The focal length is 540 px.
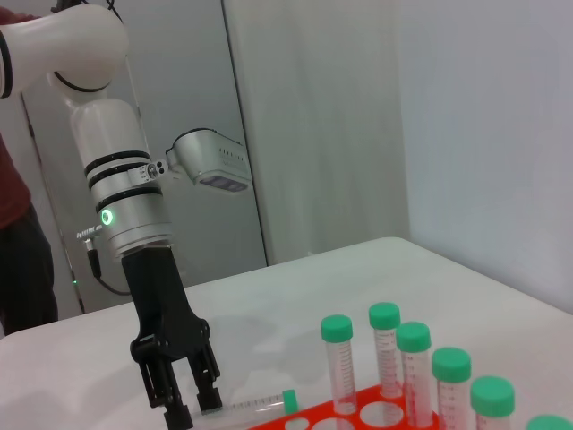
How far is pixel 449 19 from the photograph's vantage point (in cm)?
67.6

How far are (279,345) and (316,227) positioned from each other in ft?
3.732

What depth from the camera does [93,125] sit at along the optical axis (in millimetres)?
479

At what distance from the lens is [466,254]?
0.763 meters

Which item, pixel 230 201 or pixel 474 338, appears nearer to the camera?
pixel 474 338

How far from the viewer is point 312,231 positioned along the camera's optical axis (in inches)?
69.92

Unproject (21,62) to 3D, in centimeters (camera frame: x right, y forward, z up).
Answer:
(-21.0, 42.4, 12.0)

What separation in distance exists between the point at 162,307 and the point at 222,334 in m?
0.199

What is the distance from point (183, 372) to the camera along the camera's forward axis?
1.881 ft

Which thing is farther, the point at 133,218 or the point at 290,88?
the point at 290,88

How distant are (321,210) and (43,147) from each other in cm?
110.1

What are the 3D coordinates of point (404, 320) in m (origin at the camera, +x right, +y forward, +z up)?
(0.129, 0.630, -0.120)

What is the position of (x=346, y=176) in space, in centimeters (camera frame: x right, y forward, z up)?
(14.5, 144.1, 10.6)

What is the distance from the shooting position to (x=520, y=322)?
1.954 ft

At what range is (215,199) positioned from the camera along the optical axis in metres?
2.244

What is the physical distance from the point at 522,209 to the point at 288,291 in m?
0.316

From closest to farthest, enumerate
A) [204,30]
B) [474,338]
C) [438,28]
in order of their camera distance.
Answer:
1. [474,338]
2. [438,28]
3. [204,30]

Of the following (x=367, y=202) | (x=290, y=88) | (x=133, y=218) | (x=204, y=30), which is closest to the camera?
(x=133, y=218)

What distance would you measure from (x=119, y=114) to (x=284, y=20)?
1.186 meters

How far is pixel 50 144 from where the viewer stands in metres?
2.029

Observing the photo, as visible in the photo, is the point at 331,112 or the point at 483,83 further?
the point at 331,112

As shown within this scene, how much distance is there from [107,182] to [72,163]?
1744mm

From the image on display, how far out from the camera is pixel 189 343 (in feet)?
1.549
